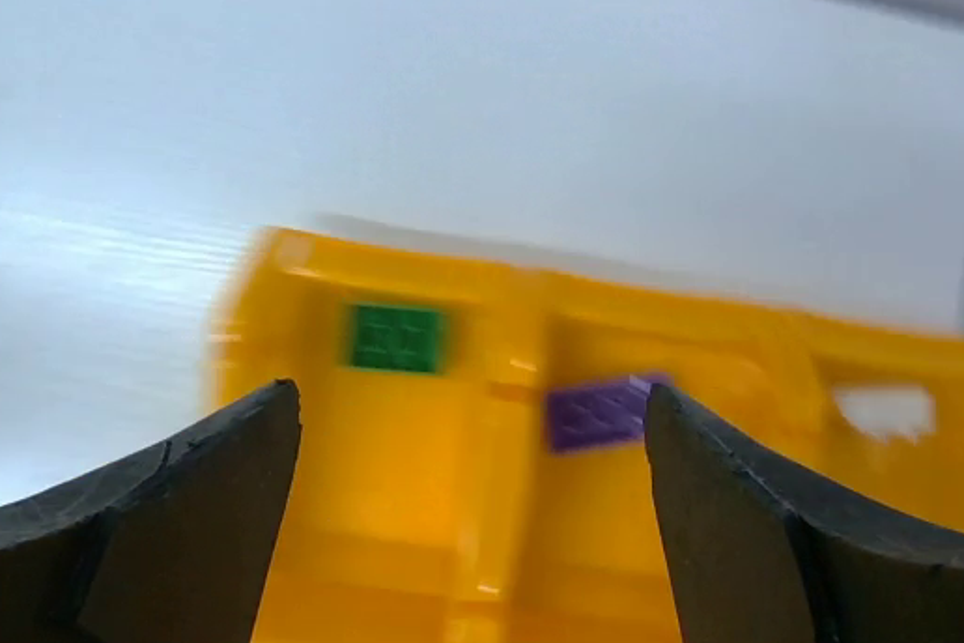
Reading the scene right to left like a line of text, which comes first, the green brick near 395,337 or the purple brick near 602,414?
the purple brick

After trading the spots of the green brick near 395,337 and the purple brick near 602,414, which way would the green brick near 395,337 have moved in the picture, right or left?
right

